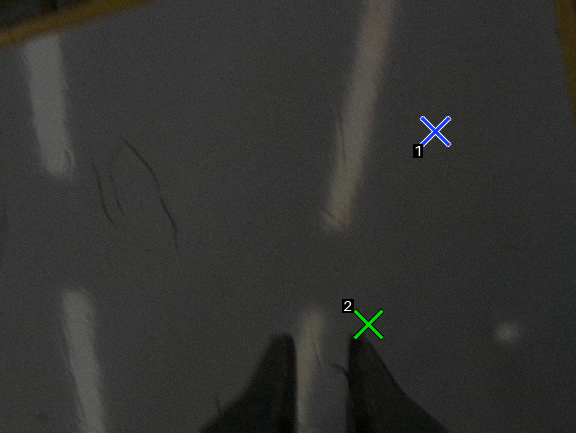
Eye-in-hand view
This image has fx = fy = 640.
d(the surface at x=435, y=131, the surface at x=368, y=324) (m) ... 0.07
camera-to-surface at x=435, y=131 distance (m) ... 0.20
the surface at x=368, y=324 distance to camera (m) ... 0.21
